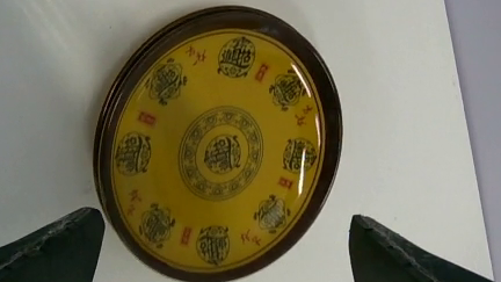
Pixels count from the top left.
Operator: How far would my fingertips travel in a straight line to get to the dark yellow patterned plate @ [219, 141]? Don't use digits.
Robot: Five inches.
